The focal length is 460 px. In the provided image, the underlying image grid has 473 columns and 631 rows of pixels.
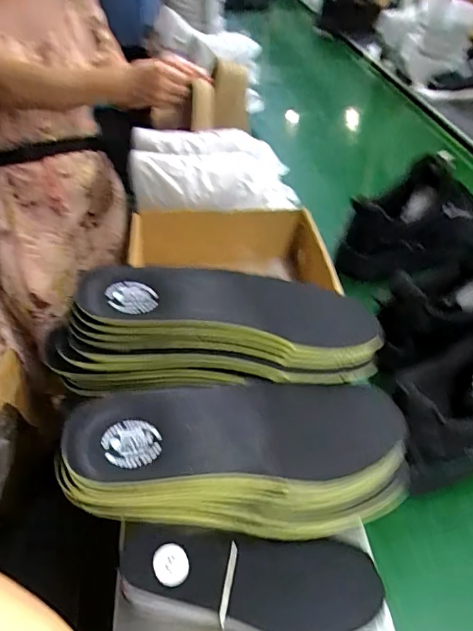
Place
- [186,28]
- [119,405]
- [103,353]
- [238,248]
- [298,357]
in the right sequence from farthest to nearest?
[186,28]
[238,248]
[298,357]
[103,353]
[119,405]

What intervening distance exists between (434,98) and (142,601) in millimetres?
1495

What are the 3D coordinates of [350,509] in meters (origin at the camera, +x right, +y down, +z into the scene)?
(0.097, 0.166, 0.388)

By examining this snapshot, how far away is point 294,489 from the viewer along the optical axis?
0.361 metres

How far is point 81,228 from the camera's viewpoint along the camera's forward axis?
1.040m

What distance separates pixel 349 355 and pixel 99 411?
0.241m

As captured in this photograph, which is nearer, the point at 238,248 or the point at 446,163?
the point at 446,163

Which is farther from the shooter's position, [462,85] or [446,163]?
[462,85]

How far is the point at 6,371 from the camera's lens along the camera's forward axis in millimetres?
940

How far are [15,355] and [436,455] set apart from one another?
0.874 m

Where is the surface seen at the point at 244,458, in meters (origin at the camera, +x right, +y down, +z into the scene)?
(0.006, 0.111, 0.353)

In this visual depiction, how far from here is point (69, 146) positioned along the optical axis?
39.74 inches

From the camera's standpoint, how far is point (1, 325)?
1.079 meters

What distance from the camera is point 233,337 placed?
16.12 inches

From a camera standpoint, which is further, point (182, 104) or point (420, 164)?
point (182, 104)

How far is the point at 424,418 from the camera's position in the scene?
1.485 feet

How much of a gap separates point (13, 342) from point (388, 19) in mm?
1518

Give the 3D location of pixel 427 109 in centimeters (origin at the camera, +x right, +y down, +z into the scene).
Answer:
(58.6, -63.4, 139.8)

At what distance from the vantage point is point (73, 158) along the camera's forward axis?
101.1 centimetres

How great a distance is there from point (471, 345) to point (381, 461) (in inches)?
7.29

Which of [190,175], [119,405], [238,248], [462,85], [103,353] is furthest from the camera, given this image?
[462,85]

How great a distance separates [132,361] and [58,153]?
2.637 feet

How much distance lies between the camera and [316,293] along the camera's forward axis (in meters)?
0.482
